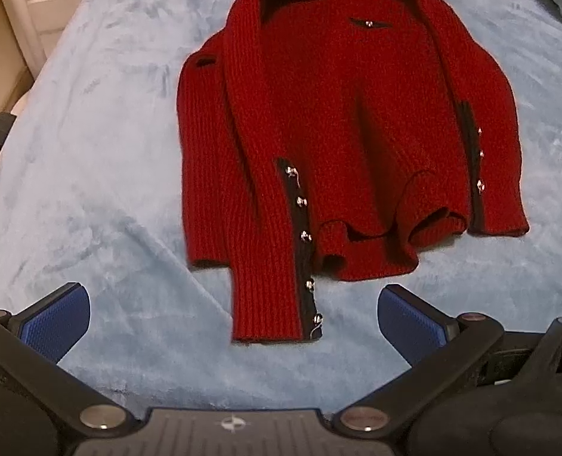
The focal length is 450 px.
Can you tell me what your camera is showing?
A red ribbed knit garment with dark button bands lies on a light blue, plush-looking cover, with your gripper's two jaws in front of it.
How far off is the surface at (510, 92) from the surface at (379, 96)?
23.2 cm
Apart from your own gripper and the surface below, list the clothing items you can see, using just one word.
Sweater
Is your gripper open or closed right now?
It's open.
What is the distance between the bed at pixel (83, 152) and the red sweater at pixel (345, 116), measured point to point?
29.1 cm
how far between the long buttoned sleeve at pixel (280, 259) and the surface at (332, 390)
11.4 cm
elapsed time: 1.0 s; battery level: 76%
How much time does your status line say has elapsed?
The elapsed time is 1.0 s.
